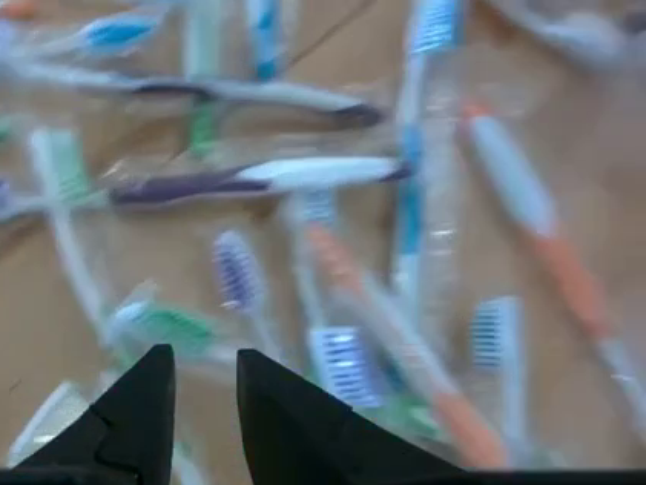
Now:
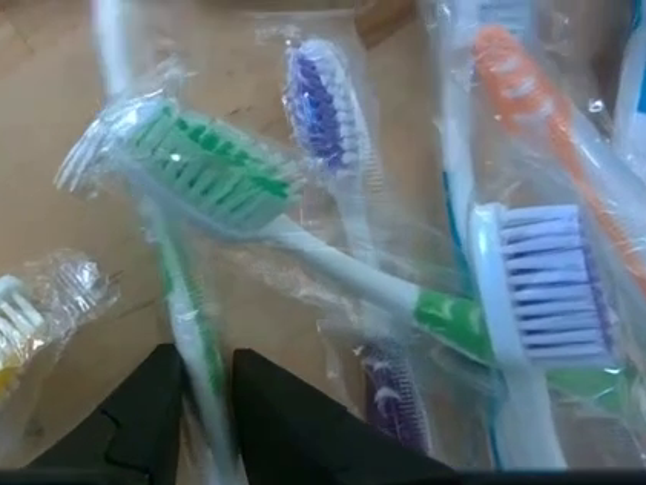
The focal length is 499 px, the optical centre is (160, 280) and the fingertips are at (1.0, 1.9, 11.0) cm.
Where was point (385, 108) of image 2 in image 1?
[267, 263]
